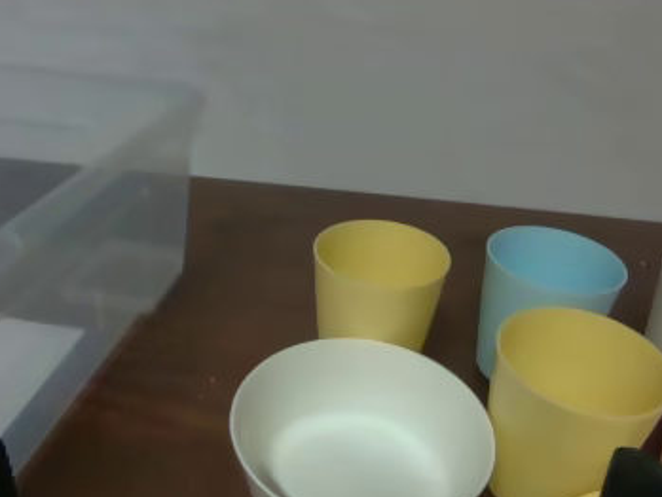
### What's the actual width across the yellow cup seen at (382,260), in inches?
2.6 in

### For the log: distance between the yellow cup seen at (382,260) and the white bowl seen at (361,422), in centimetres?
10.0 cm

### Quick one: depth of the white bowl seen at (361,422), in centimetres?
33.4 cm

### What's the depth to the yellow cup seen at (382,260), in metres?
0.378 m

